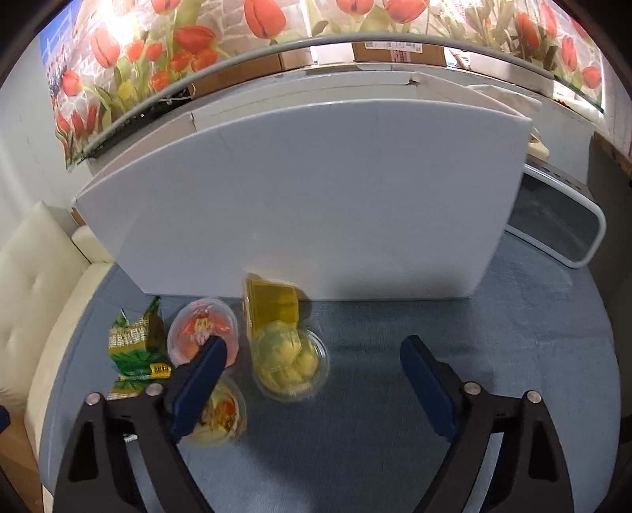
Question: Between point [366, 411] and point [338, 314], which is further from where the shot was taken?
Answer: Point [338, 314]

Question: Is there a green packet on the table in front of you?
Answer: Yes, on the left side.

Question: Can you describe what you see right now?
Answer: Two dark gripper arms reach over a blue-grey table holding a green packet, several small round containers, a yellow item and a large white box, with a tulip-patterned covering behind and a cream padded seat to the left.

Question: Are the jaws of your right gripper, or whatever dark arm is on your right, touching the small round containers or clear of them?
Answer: Clear of them.

